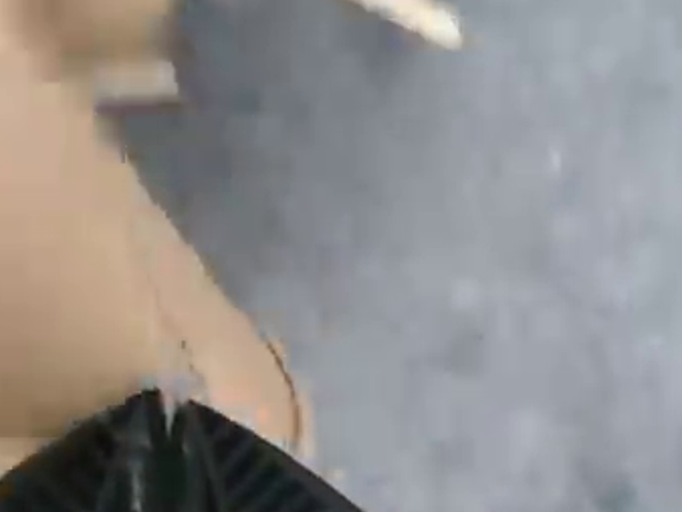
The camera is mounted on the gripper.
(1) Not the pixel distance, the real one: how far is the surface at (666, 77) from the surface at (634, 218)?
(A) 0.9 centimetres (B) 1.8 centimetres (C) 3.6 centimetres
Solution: C
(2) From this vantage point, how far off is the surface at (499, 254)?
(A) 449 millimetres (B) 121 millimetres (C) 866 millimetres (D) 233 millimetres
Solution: D
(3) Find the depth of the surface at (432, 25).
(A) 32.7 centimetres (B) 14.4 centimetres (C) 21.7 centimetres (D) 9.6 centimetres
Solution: C
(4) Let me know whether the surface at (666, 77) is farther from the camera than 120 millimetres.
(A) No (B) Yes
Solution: B
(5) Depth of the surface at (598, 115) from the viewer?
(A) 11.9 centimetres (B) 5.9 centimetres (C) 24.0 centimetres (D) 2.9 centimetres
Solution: C
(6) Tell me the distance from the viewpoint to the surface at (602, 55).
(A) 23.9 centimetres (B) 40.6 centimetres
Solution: A
